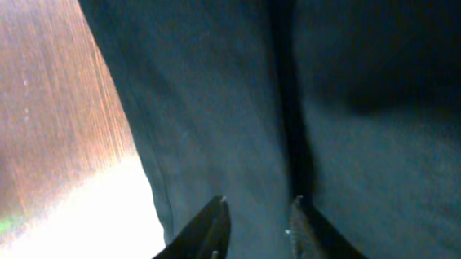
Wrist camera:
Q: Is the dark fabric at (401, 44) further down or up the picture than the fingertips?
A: up
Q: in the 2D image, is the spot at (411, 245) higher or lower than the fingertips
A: lower
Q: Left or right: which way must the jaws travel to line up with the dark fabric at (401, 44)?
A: right
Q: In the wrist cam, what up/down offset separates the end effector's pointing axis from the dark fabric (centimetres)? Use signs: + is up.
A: +5.0
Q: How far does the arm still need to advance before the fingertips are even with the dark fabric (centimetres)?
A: 4.9
